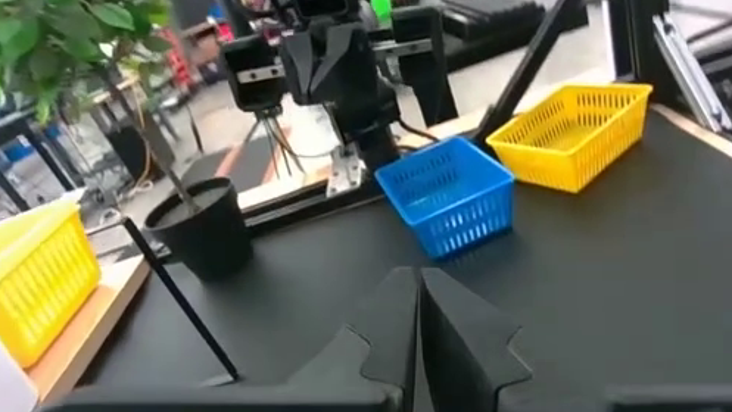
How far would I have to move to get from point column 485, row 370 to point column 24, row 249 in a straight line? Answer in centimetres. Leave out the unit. 32.1
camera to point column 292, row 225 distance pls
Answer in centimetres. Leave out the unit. 65.0
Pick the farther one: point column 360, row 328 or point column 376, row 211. point column 376, row 211
